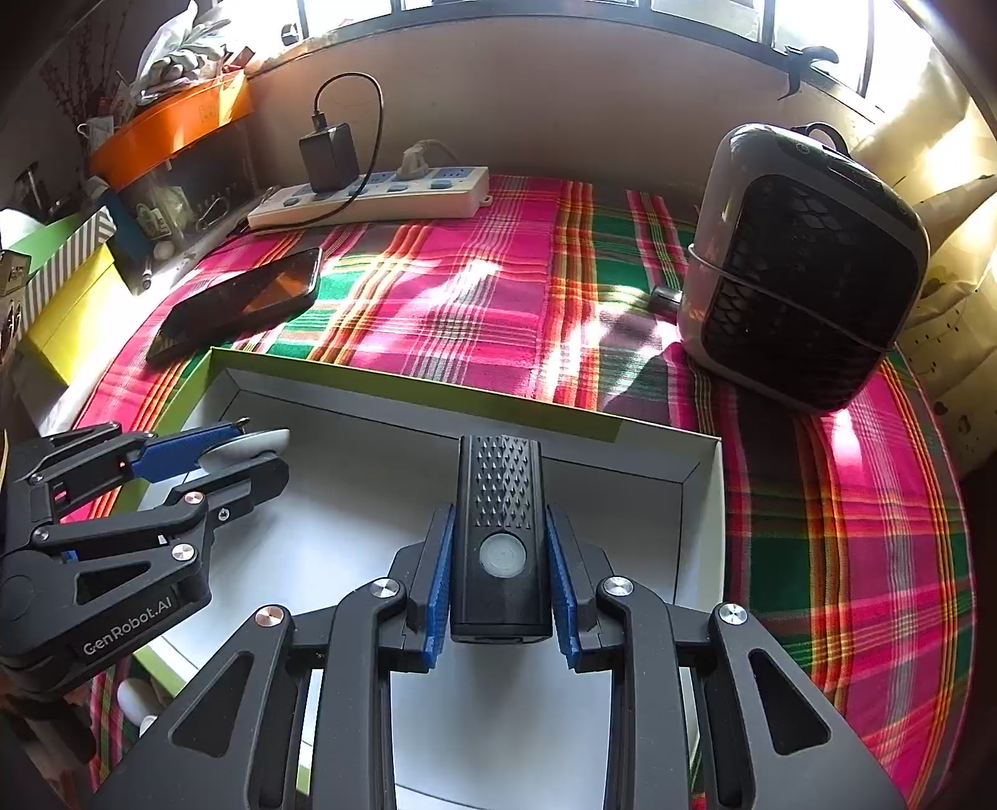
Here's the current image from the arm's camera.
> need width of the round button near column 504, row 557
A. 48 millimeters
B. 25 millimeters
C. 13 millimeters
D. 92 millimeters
C.
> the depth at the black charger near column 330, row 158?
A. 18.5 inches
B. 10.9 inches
B.
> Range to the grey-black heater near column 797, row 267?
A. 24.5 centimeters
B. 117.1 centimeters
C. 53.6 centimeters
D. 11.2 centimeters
D.
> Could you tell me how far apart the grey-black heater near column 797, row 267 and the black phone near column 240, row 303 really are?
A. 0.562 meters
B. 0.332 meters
B.
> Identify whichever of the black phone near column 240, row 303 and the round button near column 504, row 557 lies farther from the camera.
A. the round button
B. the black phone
B.
